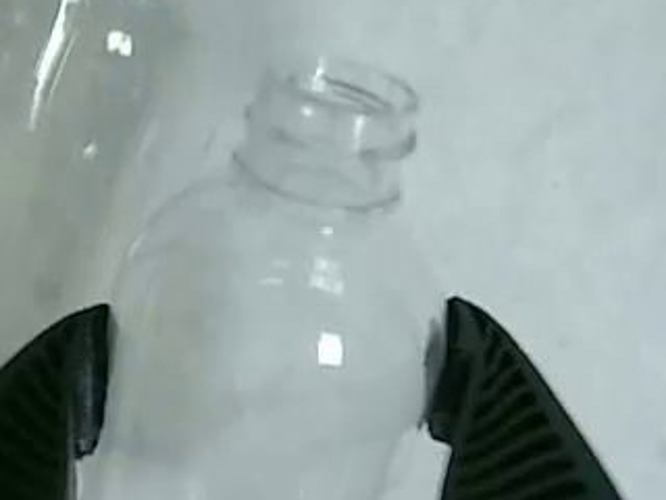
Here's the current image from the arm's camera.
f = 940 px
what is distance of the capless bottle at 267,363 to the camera Looks like 0.164 meters.
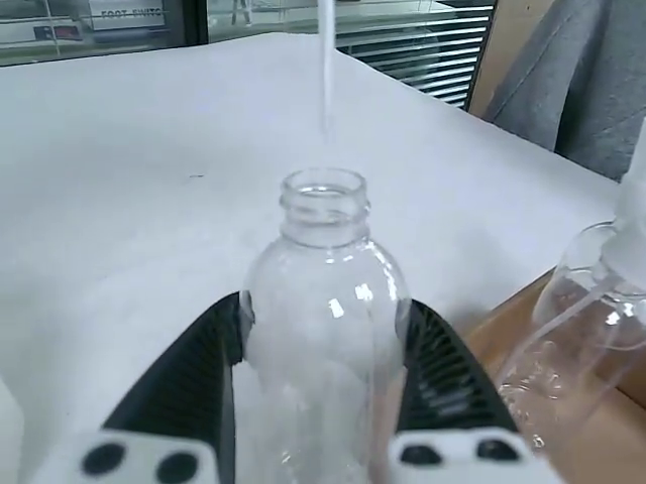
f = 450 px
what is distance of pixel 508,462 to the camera Looks like 0.074 meters.
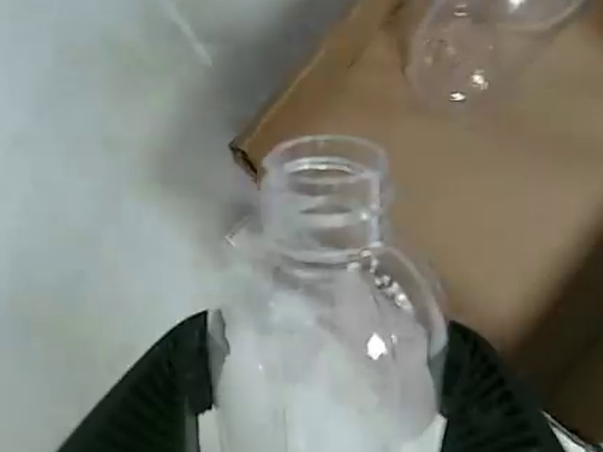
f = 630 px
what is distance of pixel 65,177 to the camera Looks like 0.266 meters.
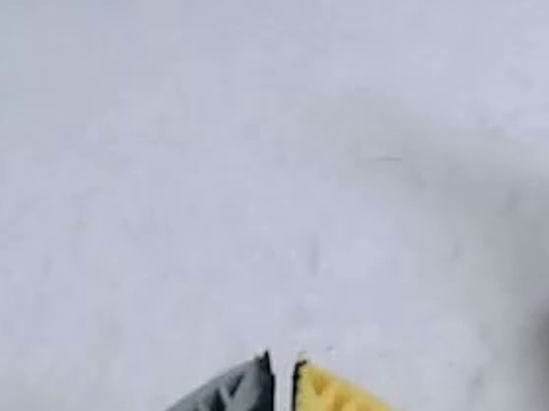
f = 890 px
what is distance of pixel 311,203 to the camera Looks like 0.268 meters.
